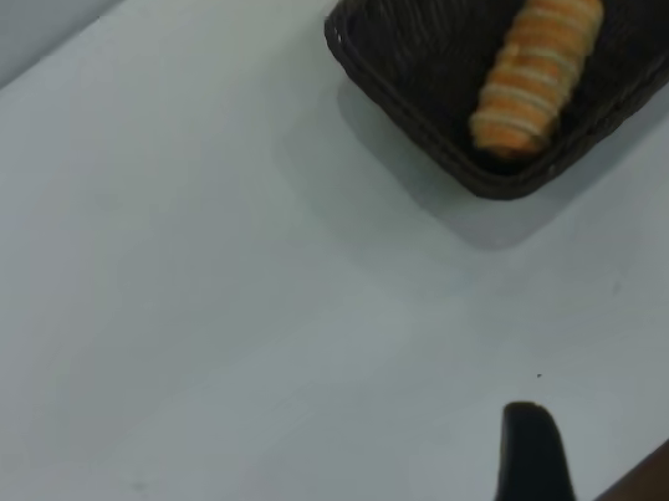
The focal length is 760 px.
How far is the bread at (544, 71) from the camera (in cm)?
55.9
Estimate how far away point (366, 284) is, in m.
0.573
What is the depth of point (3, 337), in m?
0.588
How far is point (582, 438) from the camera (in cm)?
52.3
